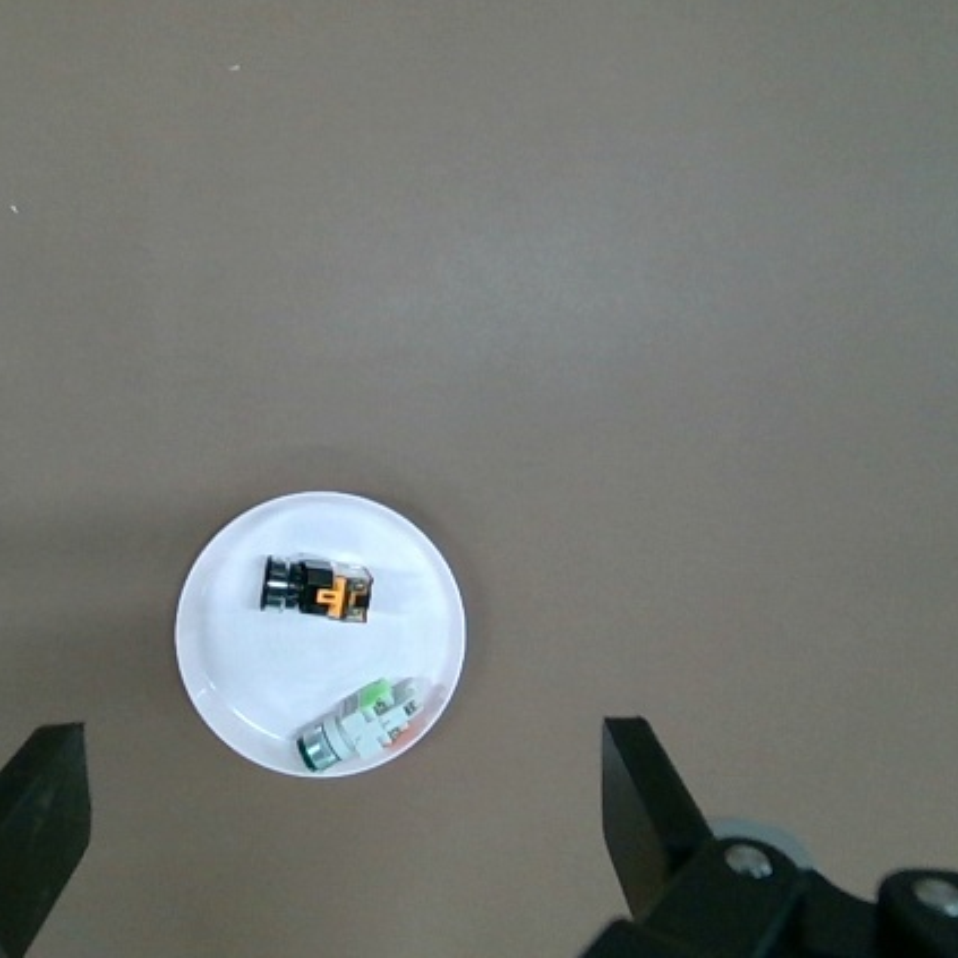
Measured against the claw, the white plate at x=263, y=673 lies left.
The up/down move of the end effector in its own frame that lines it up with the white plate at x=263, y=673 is 15.4cm down.
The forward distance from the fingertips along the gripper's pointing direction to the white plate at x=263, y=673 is 39.3cm.
